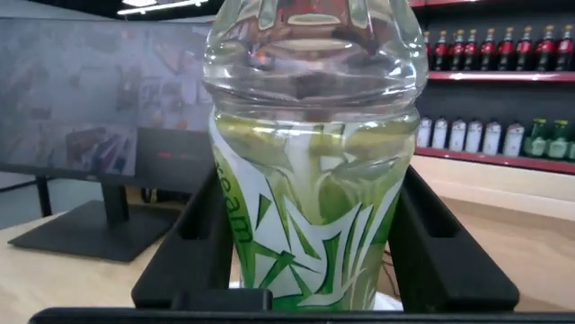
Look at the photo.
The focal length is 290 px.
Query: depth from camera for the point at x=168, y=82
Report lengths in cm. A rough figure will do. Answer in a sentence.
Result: Its depth is about 48 cm.
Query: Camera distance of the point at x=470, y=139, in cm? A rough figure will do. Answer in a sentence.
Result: That's 159 cm.
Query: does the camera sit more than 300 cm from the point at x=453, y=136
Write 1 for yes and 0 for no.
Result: 0
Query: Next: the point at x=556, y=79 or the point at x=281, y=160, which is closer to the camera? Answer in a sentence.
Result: The point at x=281, y=160 is in front.
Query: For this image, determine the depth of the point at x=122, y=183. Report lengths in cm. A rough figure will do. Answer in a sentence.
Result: It's roughly 49 cm from the lens.
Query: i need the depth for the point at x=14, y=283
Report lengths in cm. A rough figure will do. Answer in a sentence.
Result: That's 41 cm.
